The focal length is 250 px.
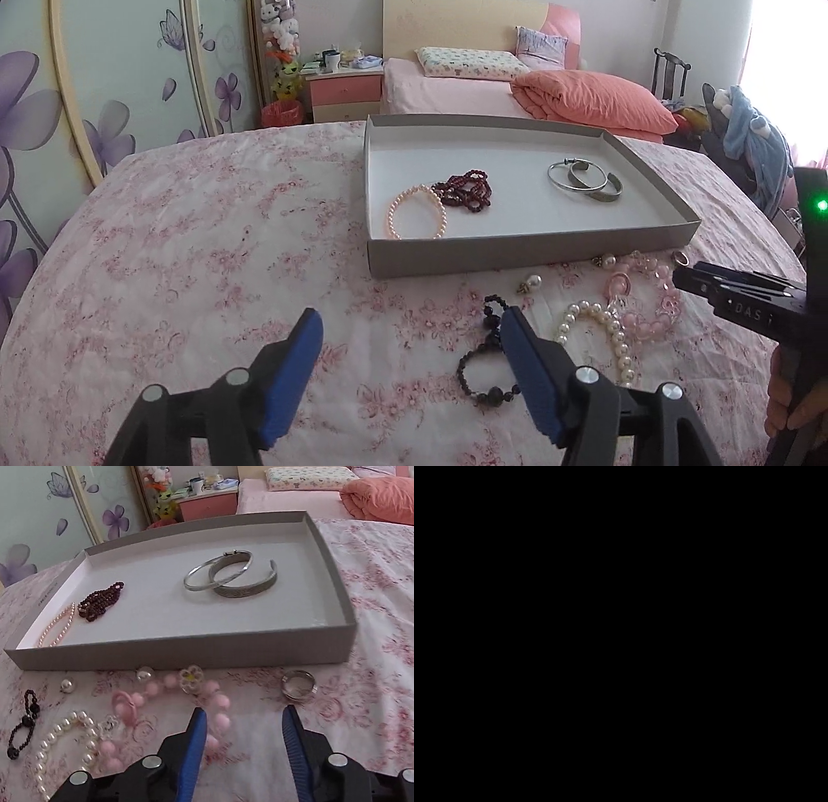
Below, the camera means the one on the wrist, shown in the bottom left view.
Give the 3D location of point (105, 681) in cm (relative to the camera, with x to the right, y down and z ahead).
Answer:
(-8.1, 3.6, 18.6)

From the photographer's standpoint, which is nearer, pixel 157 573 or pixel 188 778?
pixel 188 778

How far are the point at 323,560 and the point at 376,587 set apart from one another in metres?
0.056

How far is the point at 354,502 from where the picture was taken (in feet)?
3.211

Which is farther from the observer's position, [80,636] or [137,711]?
[80,636]

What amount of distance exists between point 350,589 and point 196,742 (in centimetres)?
18.3

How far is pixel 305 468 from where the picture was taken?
1.465 meters

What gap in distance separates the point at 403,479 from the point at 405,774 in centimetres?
134.6

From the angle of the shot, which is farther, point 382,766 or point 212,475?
point 212,475

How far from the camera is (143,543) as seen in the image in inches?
12.88

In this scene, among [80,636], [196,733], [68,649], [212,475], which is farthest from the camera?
[212,475]

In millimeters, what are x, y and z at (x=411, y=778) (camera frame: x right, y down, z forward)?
(63, 46, 50)

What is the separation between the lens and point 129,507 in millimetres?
1847

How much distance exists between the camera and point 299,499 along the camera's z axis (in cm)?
123.2

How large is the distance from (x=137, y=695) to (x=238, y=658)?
69mm

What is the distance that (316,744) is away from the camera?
7.9 centimetres

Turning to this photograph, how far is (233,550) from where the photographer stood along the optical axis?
0.280 m

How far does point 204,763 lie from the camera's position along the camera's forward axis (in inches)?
4.92

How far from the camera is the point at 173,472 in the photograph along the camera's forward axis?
185.0cm

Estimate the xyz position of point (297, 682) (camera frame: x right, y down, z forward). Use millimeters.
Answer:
(55, 30, 145)

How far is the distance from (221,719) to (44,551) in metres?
1.377

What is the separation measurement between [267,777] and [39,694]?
21.1 cm

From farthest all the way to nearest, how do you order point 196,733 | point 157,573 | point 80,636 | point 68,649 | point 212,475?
point 212,475, point 157,573, point 80,636, point 68,649, point 196,733
